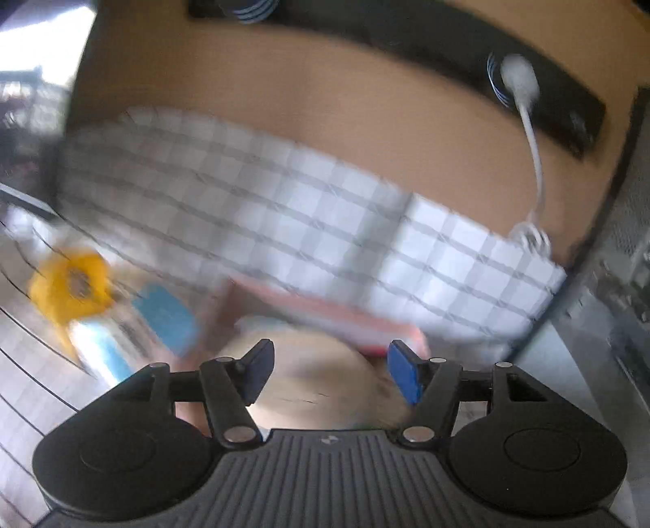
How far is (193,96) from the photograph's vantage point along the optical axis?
0.283m

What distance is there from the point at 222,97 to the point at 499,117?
0.990 feet

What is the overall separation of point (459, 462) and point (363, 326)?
0.245 meters

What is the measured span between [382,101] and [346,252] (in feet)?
0.540

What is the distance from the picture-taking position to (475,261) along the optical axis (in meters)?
0.300

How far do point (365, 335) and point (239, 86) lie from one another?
0.971 feet

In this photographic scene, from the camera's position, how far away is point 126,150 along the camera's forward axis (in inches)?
11.78

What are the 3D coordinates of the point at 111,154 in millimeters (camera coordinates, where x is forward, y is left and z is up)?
(298, 280, 156)

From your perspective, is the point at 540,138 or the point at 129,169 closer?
the point at 540,138

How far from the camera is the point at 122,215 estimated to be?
293 millimetres

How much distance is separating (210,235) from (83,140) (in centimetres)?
25.8

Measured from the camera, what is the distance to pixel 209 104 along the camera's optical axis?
0.287 metres

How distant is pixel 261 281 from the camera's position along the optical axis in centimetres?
33.3

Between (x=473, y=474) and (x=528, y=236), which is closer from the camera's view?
(x=473, y=474)

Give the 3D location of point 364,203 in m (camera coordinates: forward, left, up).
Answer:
(0.309, -0.038, 0.074)

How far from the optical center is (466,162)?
0.934 feet

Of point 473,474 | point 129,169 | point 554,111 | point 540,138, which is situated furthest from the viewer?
point 129,169

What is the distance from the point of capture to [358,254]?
32.7cm

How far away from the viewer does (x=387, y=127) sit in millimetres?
282

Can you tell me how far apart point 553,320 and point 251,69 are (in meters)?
0.426

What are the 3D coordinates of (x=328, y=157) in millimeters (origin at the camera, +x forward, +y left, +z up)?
(302, 0, 122)

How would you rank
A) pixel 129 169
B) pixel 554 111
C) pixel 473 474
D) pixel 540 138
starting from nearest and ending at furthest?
pixel 473 474, pixel 554 111, pixel 540 138, pixel 129 169

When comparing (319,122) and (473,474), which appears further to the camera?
(319,122)
